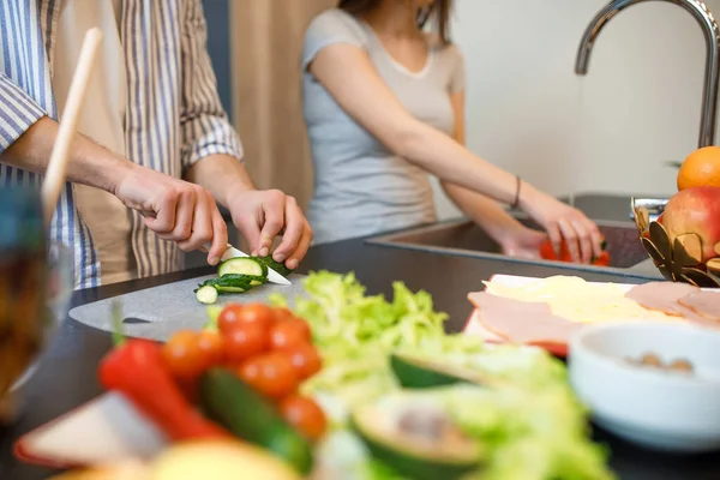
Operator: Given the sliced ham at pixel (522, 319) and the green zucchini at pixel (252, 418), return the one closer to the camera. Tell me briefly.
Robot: The green zucchini, by the look of it.
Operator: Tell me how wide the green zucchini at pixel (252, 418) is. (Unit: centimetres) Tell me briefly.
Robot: Around 3.7 cm, I'd say.
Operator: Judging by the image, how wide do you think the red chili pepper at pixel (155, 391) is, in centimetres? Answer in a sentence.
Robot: It's about 3.9 cm across.
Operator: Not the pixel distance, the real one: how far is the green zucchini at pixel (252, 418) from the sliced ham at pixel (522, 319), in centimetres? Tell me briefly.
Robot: Roughly 53.5 cm.
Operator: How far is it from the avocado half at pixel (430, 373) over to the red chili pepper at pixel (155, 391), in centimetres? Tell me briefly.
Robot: Around 23.9 cm.
